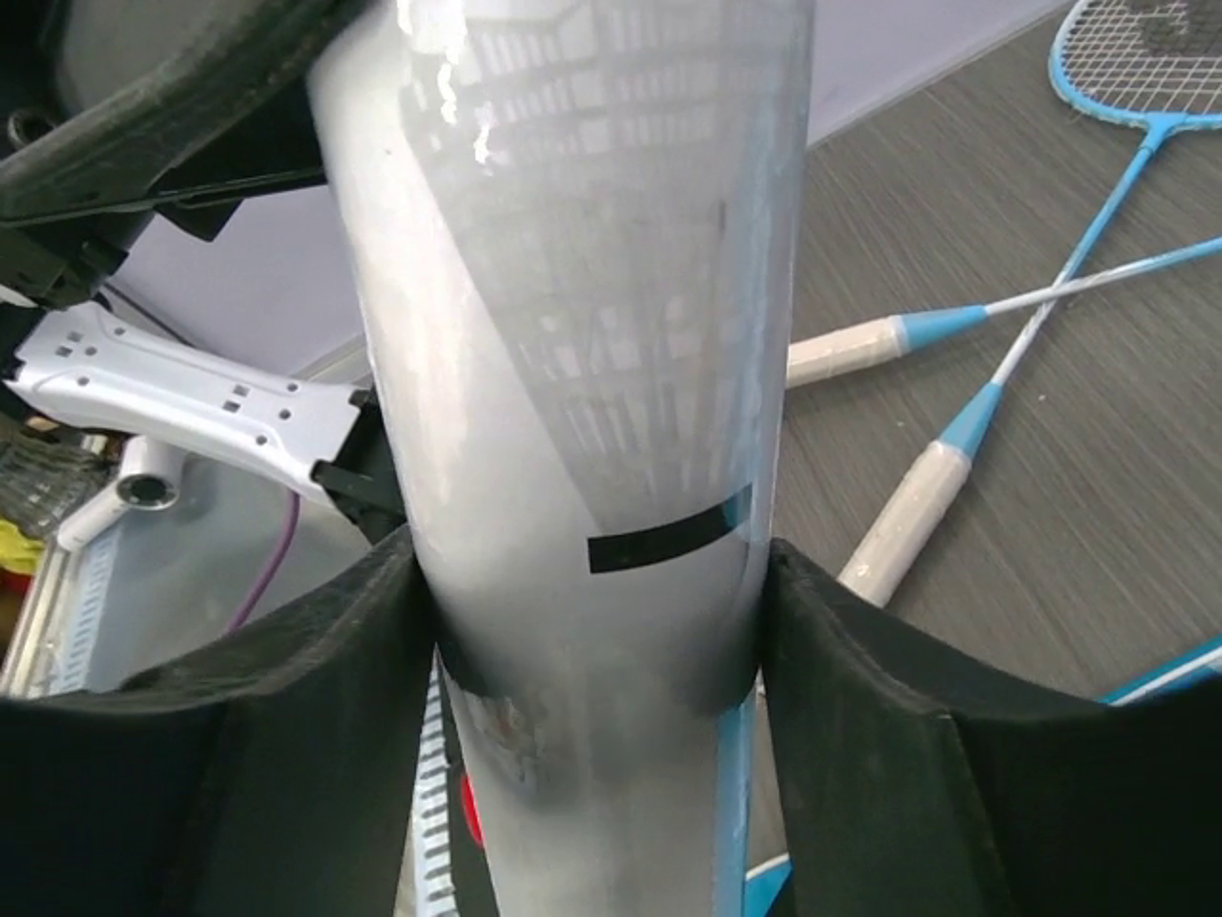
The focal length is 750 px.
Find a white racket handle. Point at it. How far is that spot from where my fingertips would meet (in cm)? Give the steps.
Where the fingertips would meet: pixel (599, 548), depth ≈ 14.9 cm
White racket handle: pixel (930, 486), depth ≈ 37.6 cm
Forward = object depth - fingertip depth = 37.6 - 14.9 = 22.7 cm
Right of the fingertips ≈ 16.3 cm
Down from the fingertips ≈ -0.4 cm
Distance = √(forward² + right² + down²) = √(22.7² + 16.3² + (-0.4)²) = 27.9 cm
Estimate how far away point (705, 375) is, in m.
0.088
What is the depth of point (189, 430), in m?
0.405
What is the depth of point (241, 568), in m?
0.629
